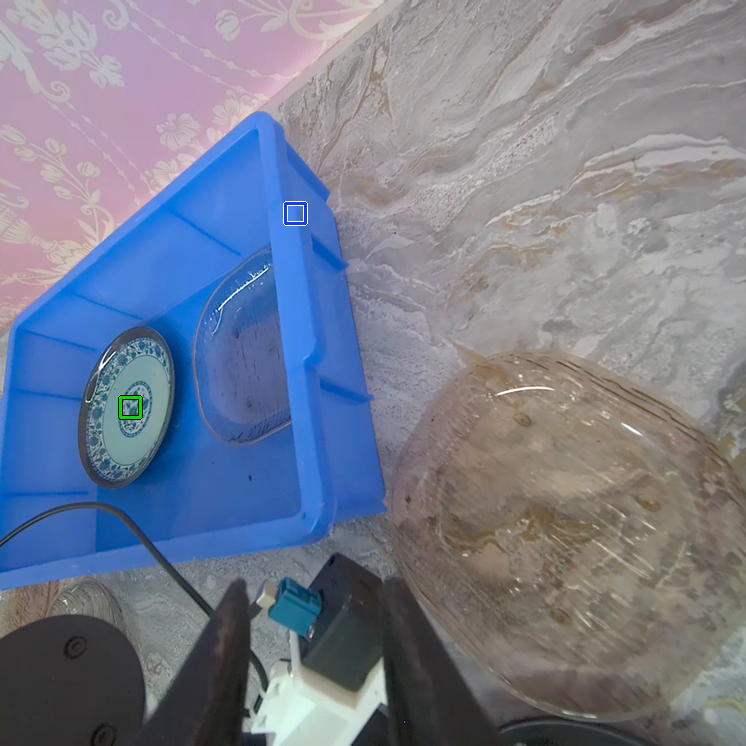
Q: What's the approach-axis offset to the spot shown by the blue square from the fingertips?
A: 7.0 inches
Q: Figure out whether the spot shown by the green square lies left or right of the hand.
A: left
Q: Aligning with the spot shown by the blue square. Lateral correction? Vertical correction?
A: 0.3 inches left / 2.1 inches up
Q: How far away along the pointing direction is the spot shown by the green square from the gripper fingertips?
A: 12.1 inches
